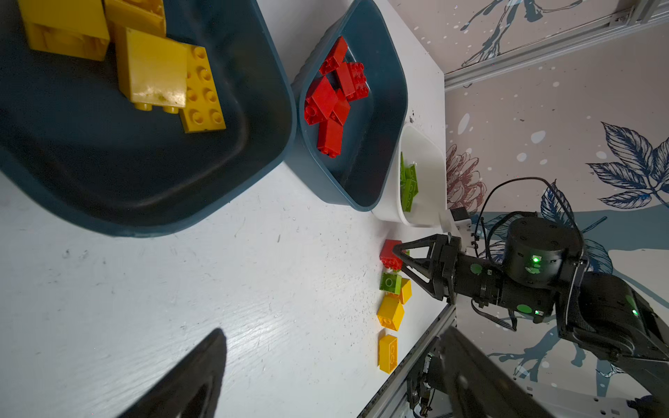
Robot self-check: advance 12 cm in gripper direction; still short of the green lego at x=391, y=280? Write 1 for yes and 0 for no. -> 1
Side offset from my fingertips to the green lego at x=391, y=280? Answer in cm. -> right: 11.0
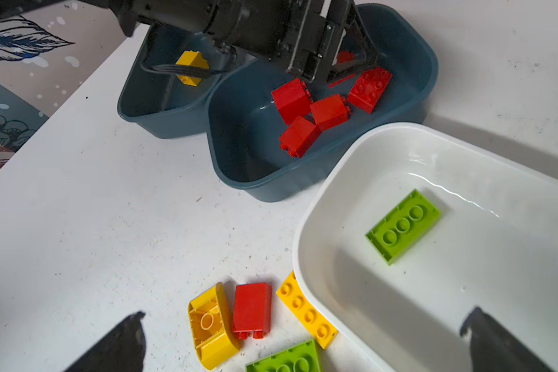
Robot self-check: advance 38 cm in gripper direction; still short of the green lego at x=408, y=222? Write 1 for yes and 0 for no. -> 0
Side offset from my fingertips to the yellow lego at x=288, y=292? Answer in cm. -> left: 1.6
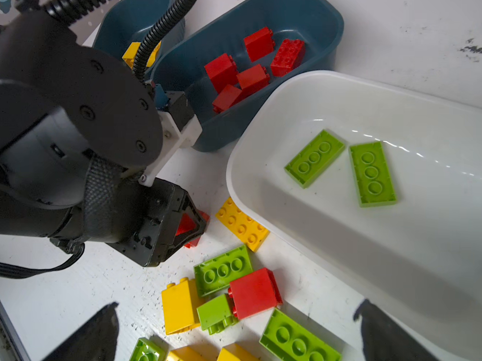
Robot self-check: advance 38 cm in gripper direction; still short of the yellow lego at x=239, y=223? Write 1 for yes and 0 for no. -> 0
Side offset from my fingertips to the white container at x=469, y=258? Answer in cm. -> right: 19.5
